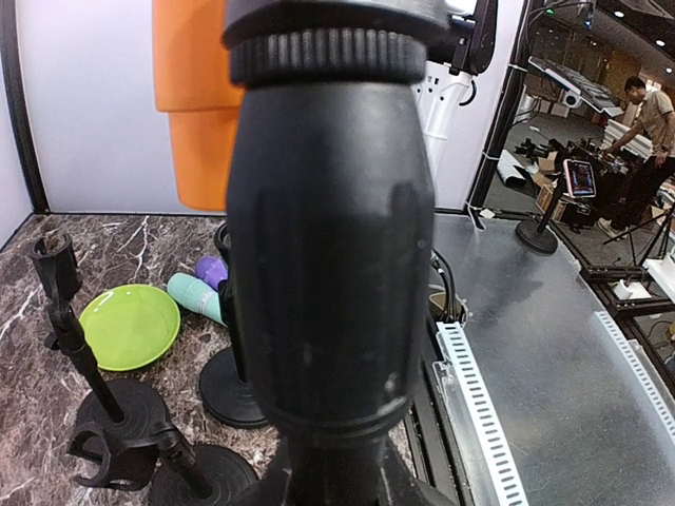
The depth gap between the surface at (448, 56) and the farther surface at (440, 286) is 0.202 m.
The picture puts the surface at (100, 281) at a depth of 0.495 m.
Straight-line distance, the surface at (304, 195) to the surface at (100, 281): 0.581 m.
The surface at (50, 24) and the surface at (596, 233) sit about 3.509 m from each other.
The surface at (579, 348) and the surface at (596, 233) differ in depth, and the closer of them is the surface at (579, 348).
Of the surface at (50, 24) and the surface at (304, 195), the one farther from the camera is the surface at (50, 24).
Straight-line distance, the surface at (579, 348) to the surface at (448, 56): 0.503 m.
